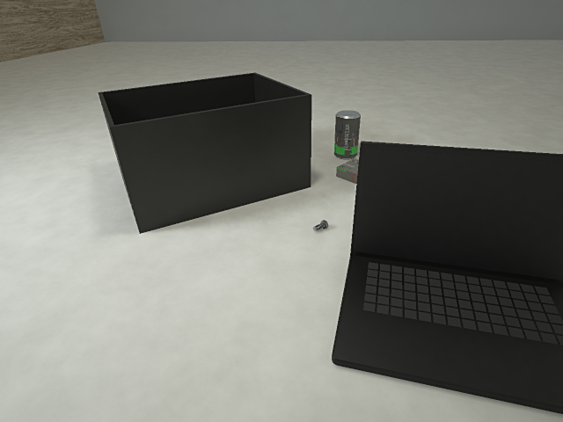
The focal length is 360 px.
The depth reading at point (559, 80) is 174.8 centimetres.
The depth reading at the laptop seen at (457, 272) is 58.7 centimetres.
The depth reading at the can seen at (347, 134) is 97.6 centimetres.
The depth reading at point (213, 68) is 233.1 centimetres.
